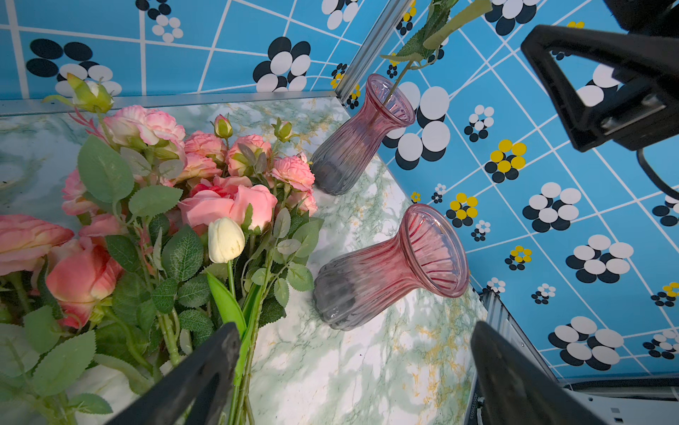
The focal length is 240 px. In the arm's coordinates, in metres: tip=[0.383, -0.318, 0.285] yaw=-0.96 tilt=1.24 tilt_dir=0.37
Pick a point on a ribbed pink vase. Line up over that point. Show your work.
Ribbed pink vase: pixel (340, 158)
Where the gripper would land: (215, 384)
Error right in the image ≈ 0.093 m
Error up in the image ≈ 0.319 m
Image right, in the arm's axes = (cos(yaw), sin(yaw)) = (cos(-0.96), sin(-0.96)) = (0.574, -0.819)
Image up, in the arm's axes = (-sin(yaw), cos(yaw)) = (0.819, 0.574)
Move = error right * image right + error up * image up = 0.093 * (0.574, -0.819) + 0.319 * (0.819, 0.574) = (0.315, 0.107) m
Goal = tip + move = (0.383, -0.318) + (0.315, 0.107) = (0.698, -0.211) m
Length of the move = sqrt(0.315^2 + 0.107^2) = 0.333 m
Lined up before moving (within 0.02 m)? 0.333 >= 0.02, so no
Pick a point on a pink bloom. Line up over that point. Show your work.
Pink bloom: pixel (291, 170)
Where the gripper would land: (215, 384)
Error right in the image ≈ 0.005 m
Error up in the image ≈ 0.231 m
Image right, in the arm's axes = (cos(yaw), sin(yaw)) = (cos(-0.96), sin(-0.96)) = (0.574, -0.819)
Image up, in the arm's axes = (-sin(yaw), cos(yaw)) = (0.819, 0.574)
Move = error right * image right + error up * image up = 0.005 * (0.574, -0.819) + 0.231 * (0.819, 0.574) = (0.192, 0.128) m
Goal = tip + move = (0.383, -0.318) + (0.192, 0.128) = (0.575, -0.190) m
Length of the move = sqrt(0.192^2 + 0.128^2) = 0.231 m
Lined up before moving (within 0.02 m)? 0.231 >= 0.02, so no
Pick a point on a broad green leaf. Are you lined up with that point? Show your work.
Broad green leaf: pixel (107, 177)
Where the gripper would land: (215, 384)
Error right in the image ≈ -0.154 m
Error up in the image ≈ 0.129 m
Image right, in the arm's axes = (cos(yaw), sin(yaw)) = (cos(-0.96), sin(-0.96)) = (0.574, -0.819)
Image up, in the arm's axes = (-sin(yaw), cos(yaw)) = (0.819, 0.574)
Move = error right * image right + error up * image up = -0.154 * (0.574, -0.819) + 0.129 * (0.819, 0.574) = (0.017, 0.200) m
Goal = tip + move = (0.383, -0.318) + (0.017, 0.200) = (0.400, -0.118) m
Length of the move = sqrt(0.017^2 + 0.200^2) = 0.201 m
Lined up (within 0.02 m)? 0.201 >= 0.02, so no
